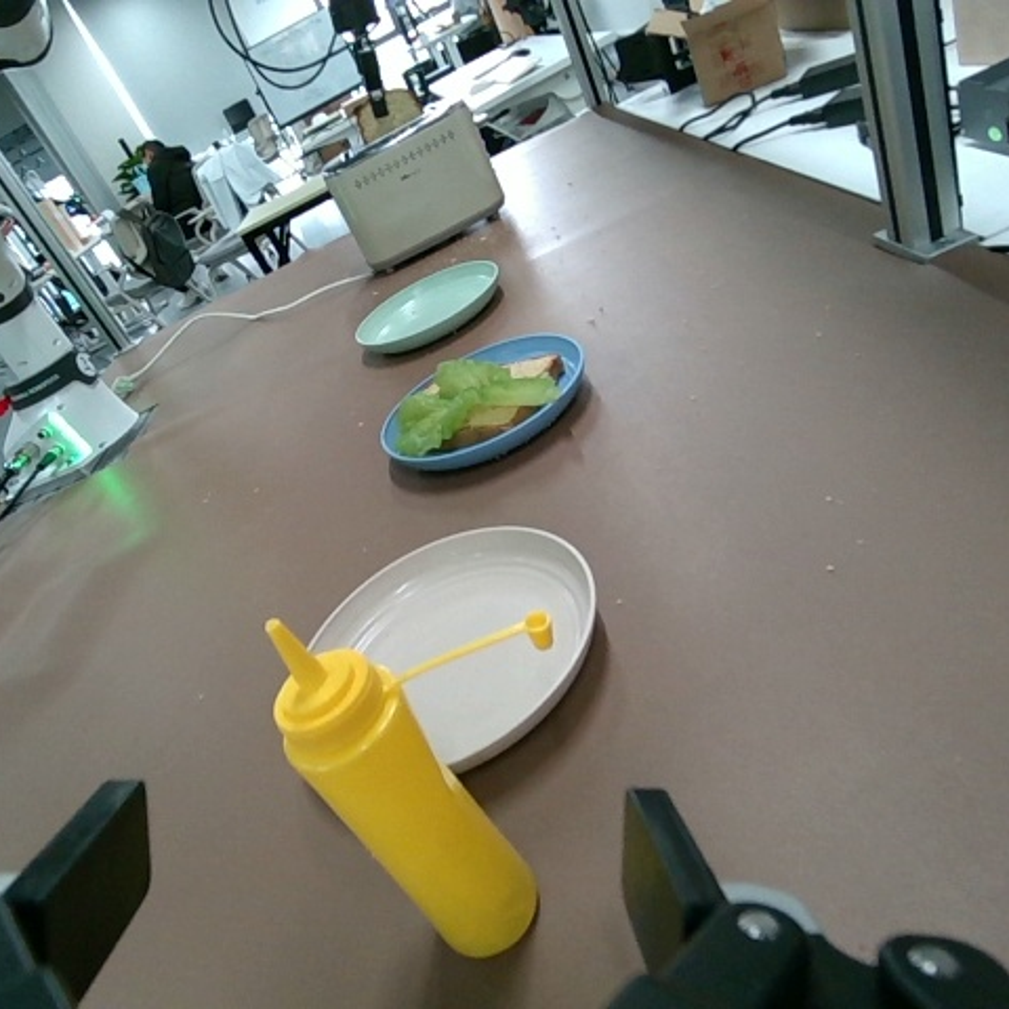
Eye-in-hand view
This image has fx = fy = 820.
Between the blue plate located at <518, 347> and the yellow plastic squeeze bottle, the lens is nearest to the yellow plastic squeeze bottle.
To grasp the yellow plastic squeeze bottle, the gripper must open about 4.0 centimeters.
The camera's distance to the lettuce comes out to 72.3 centimeters.
